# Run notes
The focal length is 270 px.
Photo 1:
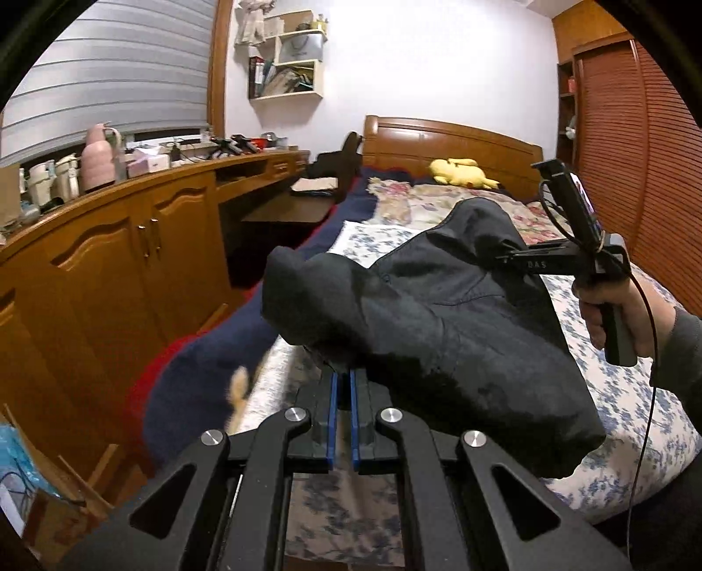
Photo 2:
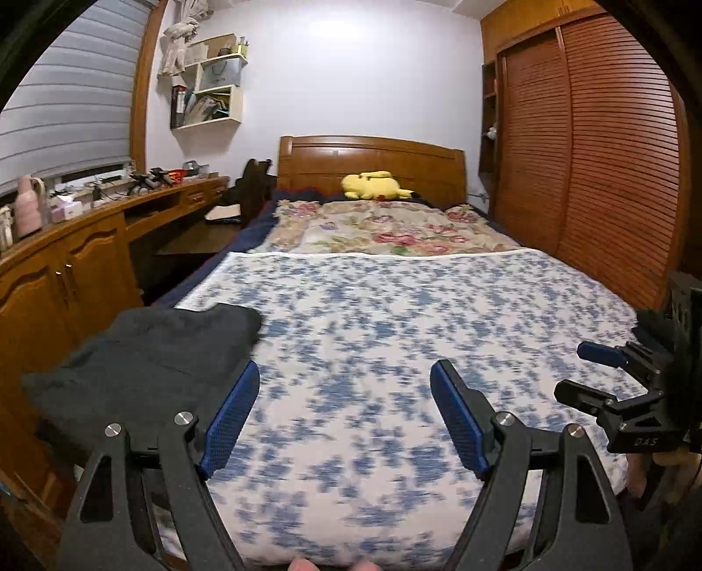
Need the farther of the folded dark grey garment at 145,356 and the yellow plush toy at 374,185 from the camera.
yellow plush toy

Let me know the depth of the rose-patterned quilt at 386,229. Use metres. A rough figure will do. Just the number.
1.24

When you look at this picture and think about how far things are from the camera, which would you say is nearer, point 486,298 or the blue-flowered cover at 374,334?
blue-flowered cover at 374,334

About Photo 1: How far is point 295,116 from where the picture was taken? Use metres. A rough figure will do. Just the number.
1.67

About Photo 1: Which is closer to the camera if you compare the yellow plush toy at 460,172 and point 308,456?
point 308,456

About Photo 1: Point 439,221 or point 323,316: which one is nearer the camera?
point 323,316

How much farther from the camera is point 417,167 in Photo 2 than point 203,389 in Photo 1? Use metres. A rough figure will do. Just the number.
1.53

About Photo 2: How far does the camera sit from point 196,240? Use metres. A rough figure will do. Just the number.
1.21

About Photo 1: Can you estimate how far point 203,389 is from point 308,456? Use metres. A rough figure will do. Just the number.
0.21

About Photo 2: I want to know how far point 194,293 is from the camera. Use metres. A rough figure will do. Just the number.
0.58

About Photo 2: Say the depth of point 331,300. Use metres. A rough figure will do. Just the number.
0.60

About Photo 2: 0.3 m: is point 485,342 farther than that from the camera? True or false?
True

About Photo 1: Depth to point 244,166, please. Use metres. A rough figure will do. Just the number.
1.13

